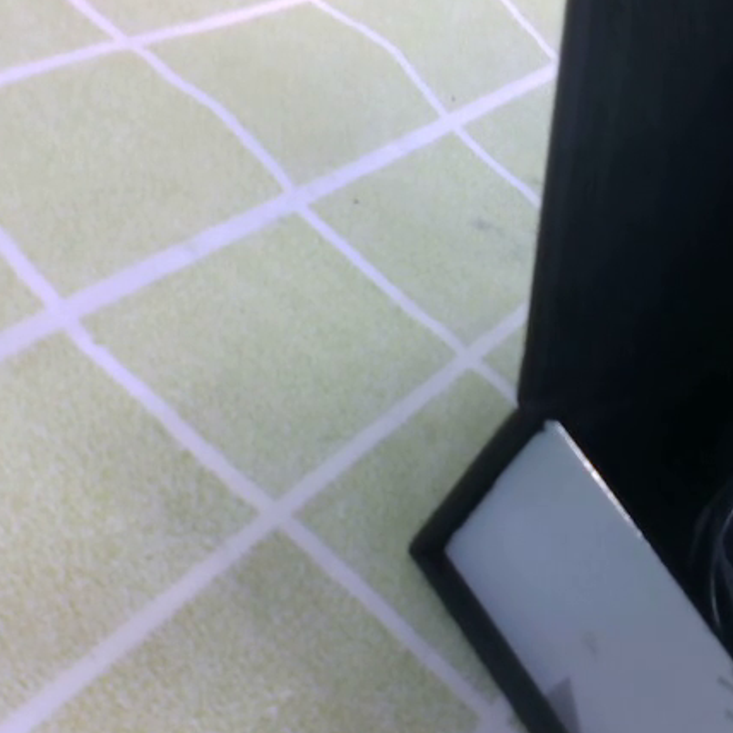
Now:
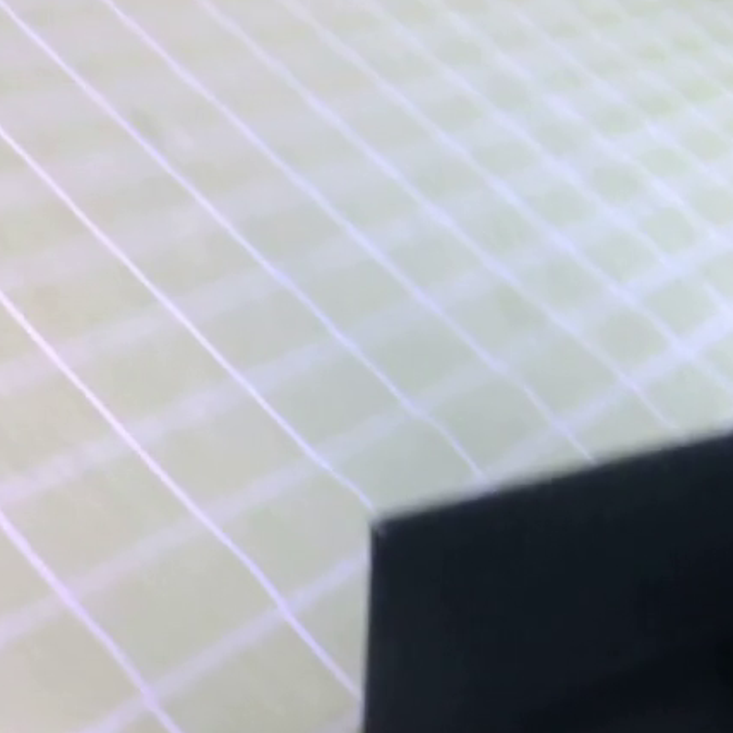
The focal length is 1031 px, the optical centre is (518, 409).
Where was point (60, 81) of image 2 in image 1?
out of view
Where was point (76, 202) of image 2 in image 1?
out of view
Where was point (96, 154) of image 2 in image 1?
out of view
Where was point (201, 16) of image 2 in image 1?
out of view
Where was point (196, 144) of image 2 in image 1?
out of view
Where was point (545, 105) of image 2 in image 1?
out of view
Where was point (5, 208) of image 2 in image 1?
out of view
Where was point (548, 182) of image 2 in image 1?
out of view
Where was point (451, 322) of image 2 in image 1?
out of view
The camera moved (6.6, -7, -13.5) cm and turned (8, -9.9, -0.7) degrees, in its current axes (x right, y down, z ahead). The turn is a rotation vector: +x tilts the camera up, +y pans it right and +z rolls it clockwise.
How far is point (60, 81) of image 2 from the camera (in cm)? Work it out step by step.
In image 1: out of view, so can't triangulate
Depth by eye: about 44.7 cm
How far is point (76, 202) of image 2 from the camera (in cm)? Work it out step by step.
In image 1: out of view, so can't triangulate
Depth by eye: about 40.2 cm
